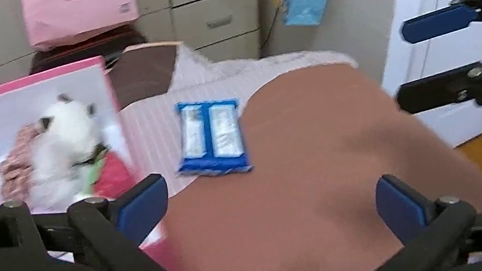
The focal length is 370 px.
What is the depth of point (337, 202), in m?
0.387
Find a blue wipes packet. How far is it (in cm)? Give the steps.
Location: (212, 143)
Edge pixels: (182, 140), (241, 136)
Apparent span = √((241 - 182)² + (140 - 136)²) = 59 px
True span ≈ 7.3 cm
Depth = focal length · true span / apparent span = 370 · 7.3 / 59 = 45.8 cm
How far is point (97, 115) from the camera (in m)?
0.444
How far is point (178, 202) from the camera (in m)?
0.388
